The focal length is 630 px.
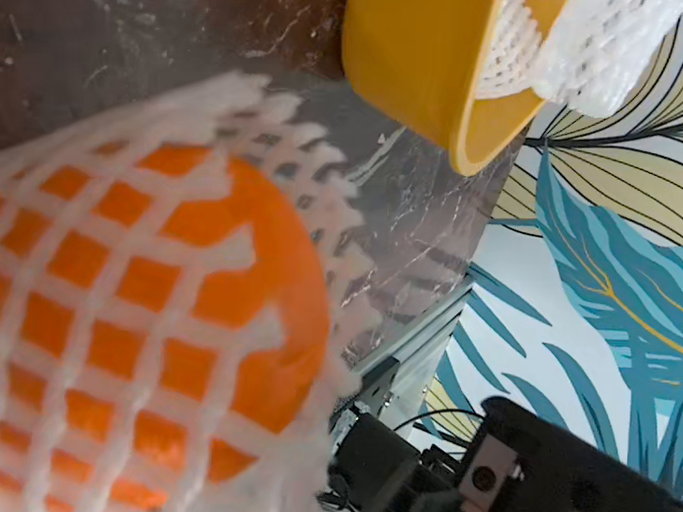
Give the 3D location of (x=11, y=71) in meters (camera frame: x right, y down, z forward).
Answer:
(-0.080, -0.042, 0.140)

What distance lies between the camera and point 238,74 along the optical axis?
0.716ft

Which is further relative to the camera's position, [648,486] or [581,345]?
[581,345]

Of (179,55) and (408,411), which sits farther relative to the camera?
(408,411)

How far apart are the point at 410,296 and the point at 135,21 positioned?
1.414 ft

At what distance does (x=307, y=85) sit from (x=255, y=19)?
5.3 centimetres

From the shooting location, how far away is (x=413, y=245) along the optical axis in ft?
1.660

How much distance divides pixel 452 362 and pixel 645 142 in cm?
31.9

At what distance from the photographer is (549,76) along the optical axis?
0.270 m

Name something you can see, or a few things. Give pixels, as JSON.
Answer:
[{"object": "netted orange", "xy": [259, 258]}, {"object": "net", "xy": [84, 357]}]

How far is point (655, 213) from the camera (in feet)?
2.254

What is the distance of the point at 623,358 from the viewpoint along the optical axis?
734 millimetres

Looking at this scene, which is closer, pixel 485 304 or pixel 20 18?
pixel 20 18

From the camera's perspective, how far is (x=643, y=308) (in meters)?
0.712

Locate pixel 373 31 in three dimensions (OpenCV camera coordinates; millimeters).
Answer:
(11, -82, 244)

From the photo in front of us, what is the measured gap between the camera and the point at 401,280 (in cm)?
52.9

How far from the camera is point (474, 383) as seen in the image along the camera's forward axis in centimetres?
82.5

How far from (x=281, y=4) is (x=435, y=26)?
54mm
